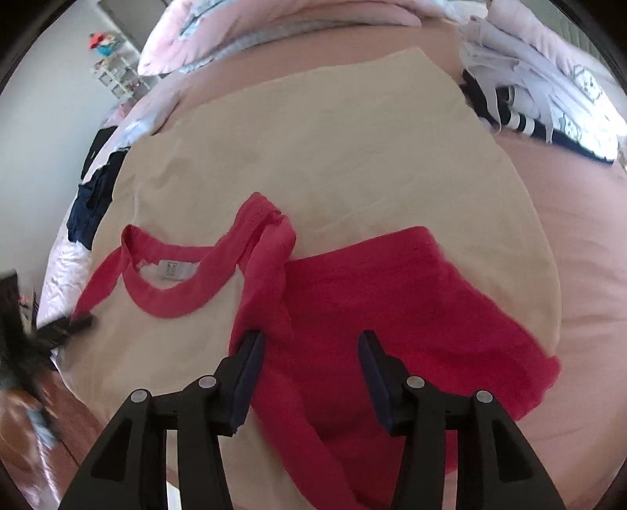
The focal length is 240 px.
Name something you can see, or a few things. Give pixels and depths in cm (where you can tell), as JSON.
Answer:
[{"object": "bed", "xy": [580, 235]}, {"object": "cream shirt", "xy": [333, 157], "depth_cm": 17.7}, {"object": "red sleeve", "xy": [411, 297], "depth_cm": 11.6}]

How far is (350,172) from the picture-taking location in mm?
166

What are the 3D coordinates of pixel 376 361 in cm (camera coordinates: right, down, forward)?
(2.4, 3.5, 8.7)

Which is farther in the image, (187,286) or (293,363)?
(187,286)

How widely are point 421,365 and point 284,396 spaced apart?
0.070 m

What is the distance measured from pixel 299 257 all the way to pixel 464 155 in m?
0.147

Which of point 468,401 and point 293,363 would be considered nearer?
point 468,401

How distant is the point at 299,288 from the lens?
0.133 meters

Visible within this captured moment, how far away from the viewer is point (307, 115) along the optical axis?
0.700 ft

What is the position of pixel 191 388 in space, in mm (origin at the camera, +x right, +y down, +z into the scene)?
(-41, 39, 67)

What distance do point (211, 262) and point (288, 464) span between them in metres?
0.138

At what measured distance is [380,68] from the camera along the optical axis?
0.227 meters

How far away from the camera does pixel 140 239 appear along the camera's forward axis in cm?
20.5

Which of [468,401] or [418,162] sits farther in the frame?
[418,162]

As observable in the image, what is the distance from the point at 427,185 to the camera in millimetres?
143

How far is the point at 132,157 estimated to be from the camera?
30.4 centimetres

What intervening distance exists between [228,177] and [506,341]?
248mm

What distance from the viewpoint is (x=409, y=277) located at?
11.7 centimetres
